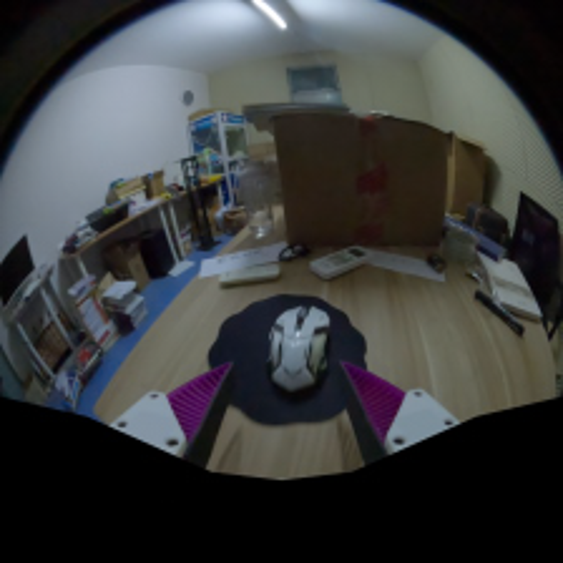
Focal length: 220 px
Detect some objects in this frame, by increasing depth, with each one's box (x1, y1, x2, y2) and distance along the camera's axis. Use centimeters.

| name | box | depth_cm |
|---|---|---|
| white computer mouse | [269, 307, 329, 392] | 22.9 |
| black mouse pad | [209, 294, 367, 425] | 29.4 |
| white remote control | [309, 246, 367, 279] | 40.9 |
| white paper sheet | [367, 251, 445, 282] | 41.2 |
| cardboard box | [274, 113, 447, 246] | 42.0 |
| white remote control | [219, 264, 279, 287] | 42.2 |
| white paper sheet | [199, 241, 287, 276] | 49.6 |
| clear plastic bottle | [239, 161, 274, 239] | 54.4 |
| white paper sheet | [103, 282, 136, 299] | 129.8 |
| book stack | [103, 282, 146, 334] | 131.3 |
| cardboard box | [103, 239, 151, 292] | 160.0 |
| cardboard box | [106, 176, 146, 204] | 172.4 |
| cardboard box | [143, 171, 166, 199] | 198.4 |

